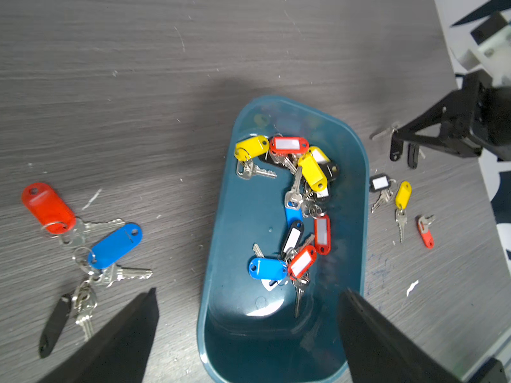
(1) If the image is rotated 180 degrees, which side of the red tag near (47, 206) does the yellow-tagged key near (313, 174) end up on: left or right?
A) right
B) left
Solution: B) left
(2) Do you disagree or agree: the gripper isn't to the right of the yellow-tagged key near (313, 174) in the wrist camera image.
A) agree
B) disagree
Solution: A) agree
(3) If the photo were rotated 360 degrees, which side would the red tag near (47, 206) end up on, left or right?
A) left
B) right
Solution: A) left
